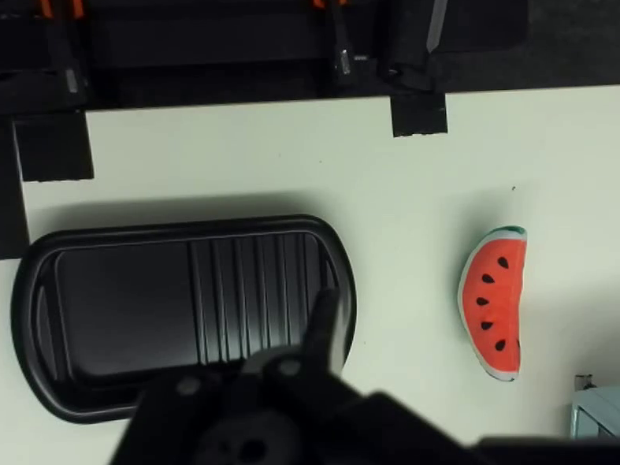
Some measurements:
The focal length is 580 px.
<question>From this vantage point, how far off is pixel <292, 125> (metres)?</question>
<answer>approx. 0.485 m</answer>
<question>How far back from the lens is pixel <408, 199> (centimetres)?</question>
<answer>approx. 50.5 cm</answer>
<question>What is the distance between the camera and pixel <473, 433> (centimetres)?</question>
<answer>approx. 55.4 cm</answer>
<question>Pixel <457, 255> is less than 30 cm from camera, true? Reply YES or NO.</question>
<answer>NO</answer>
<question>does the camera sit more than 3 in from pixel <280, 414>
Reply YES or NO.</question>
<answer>YES</answer>
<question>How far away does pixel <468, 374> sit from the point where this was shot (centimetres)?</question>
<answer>approx. 54.1 cm</answer>
